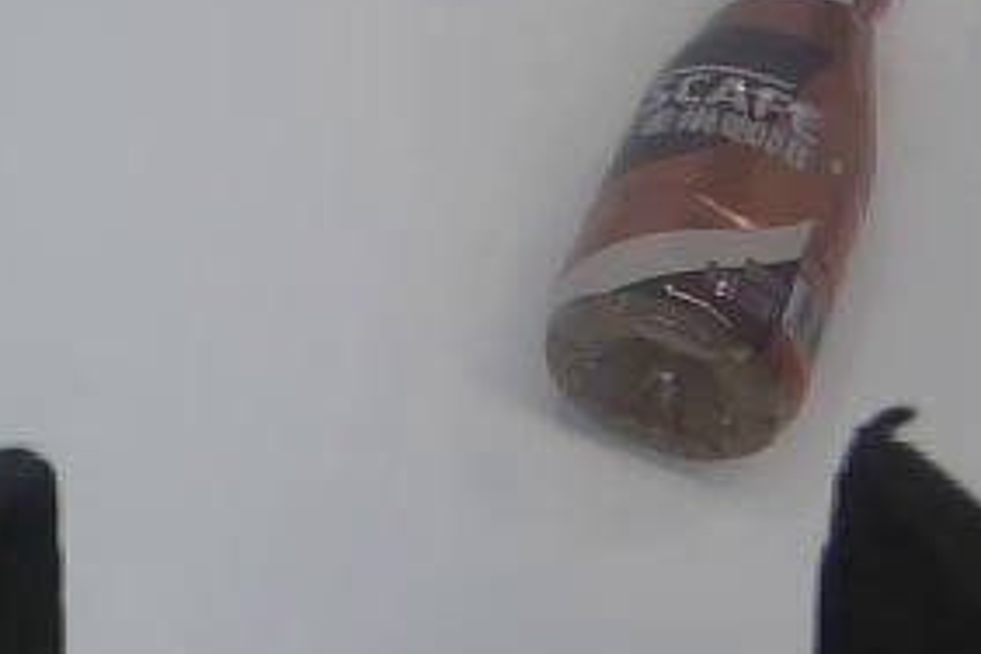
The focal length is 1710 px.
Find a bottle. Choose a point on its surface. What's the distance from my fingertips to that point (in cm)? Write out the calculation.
Where the fingertips would meet: at (441, 567), depth ≈ 12.0 cm
Bottle: at (697, 286), depth ≈ 35.1 cm
Ahead = object depth − fingertip depth = 35.1 − 12.0 = 23.1 cm
Right of the fingertips ≈ 5.7 cm
Down from the fingertips ≈ 0.3 cm
Straight-line distance = √(ahead² + right² + down²) = √(23.1² + 5.7² + 0.3²) = 23.8 cm
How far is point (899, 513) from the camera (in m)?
0.106
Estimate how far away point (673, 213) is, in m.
0.364
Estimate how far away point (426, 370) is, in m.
0.404
